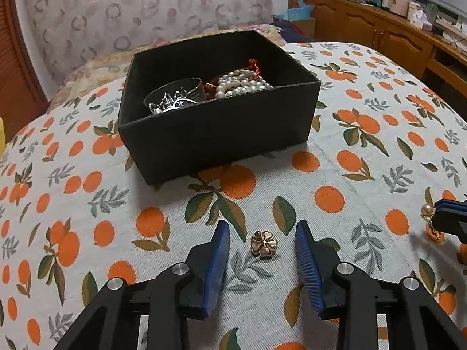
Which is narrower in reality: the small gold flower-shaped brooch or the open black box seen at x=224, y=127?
the small gold flower-shaped brooch
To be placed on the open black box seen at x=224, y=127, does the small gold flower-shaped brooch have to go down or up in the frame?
up
